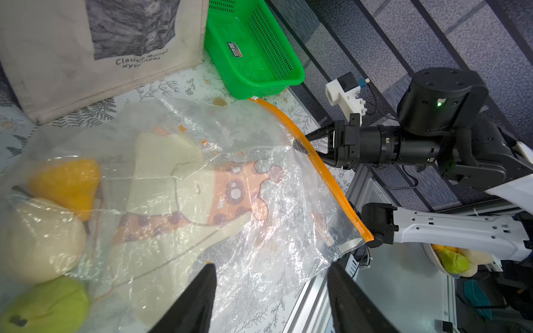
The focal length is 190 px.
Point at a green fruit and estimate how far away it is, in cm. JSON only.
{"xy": [456, 264], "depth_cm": 64.5}
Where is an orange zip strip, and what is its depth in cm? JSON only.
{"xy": [317, 160], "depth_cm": 29.9}
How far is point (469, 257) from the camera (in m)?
0.639
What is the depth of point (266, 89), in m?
0.482
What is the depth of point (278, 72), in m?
0.632
